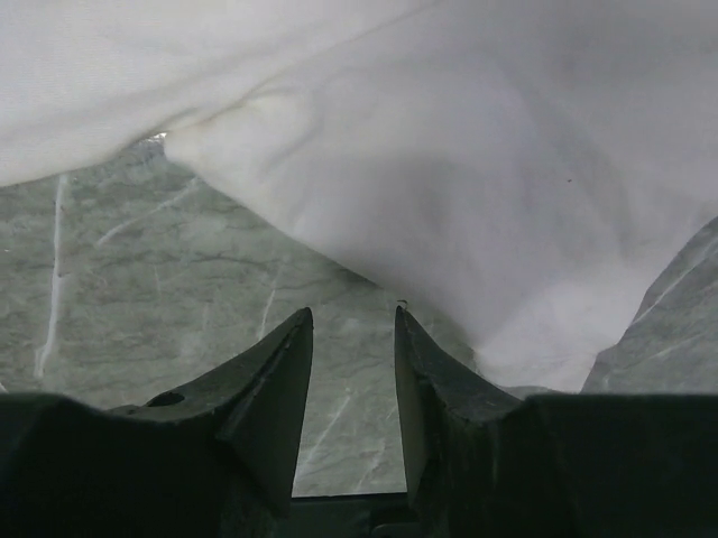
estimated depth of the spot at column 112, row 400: 0.195 m
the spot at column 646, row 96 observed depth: 0.139 m
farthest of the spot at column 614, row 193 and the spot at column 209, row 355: The spot at column 209, row 355
